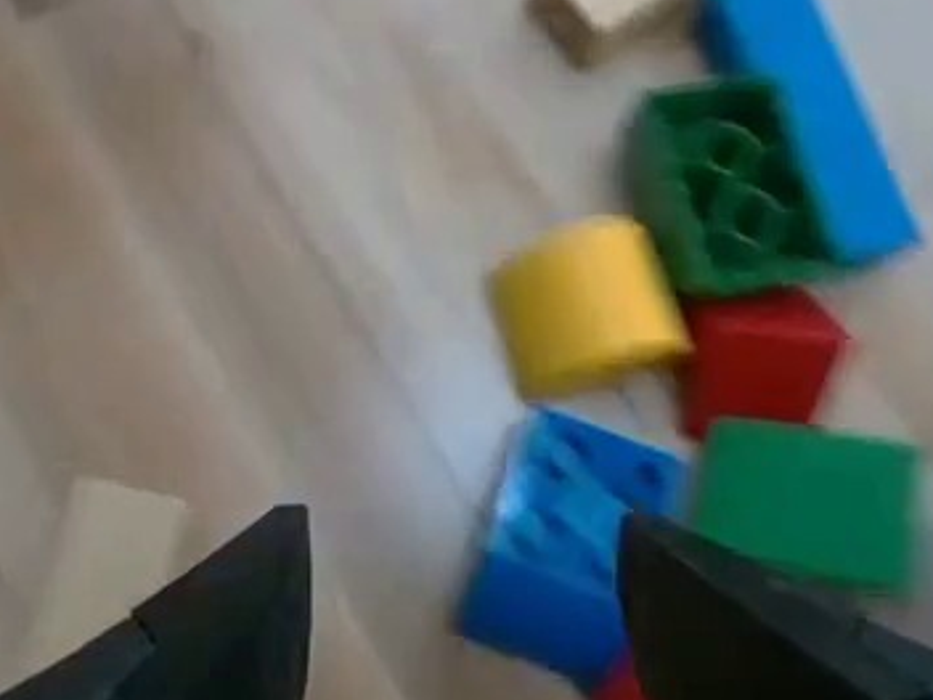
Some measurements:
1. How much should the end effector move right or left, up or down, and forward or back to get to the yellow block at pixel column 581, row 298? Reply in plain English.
Should be 2.9 centimetres right, 1.2 centimetres up and 7.9 centimetres forward.
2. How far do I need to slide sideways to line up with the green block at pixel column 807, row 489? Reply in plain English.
Close to 7.4 centimetres right.
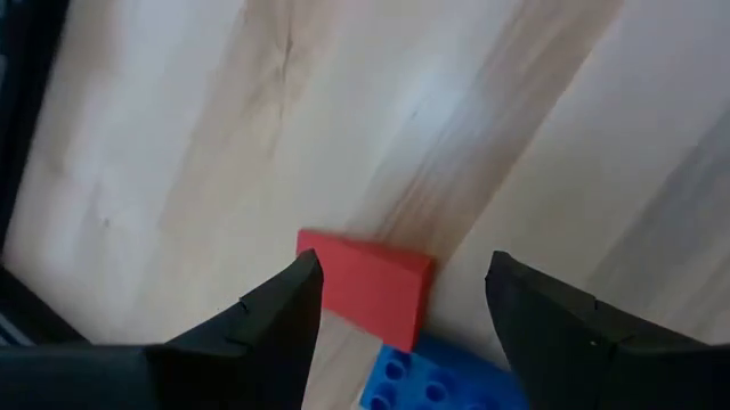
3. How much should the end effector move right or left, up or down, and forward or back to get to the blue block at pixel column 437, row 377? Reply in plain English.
Should be 1.4 centimetres right, 4.4 centimetres down and 0.4 centimetres forward.
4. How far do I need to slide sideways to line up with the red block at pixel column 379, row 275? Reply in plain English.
Close to 0.6 centimetres left.
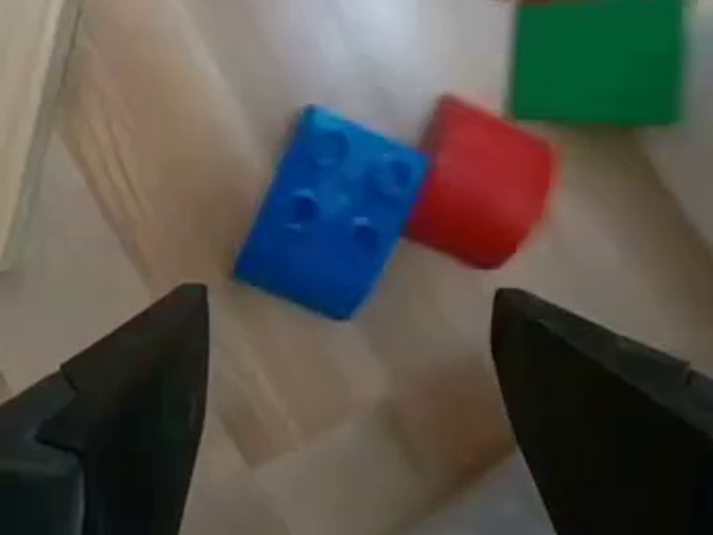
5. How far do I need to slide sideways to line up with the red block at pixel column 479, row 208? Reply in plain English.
Close to 3.3 centimetres right.
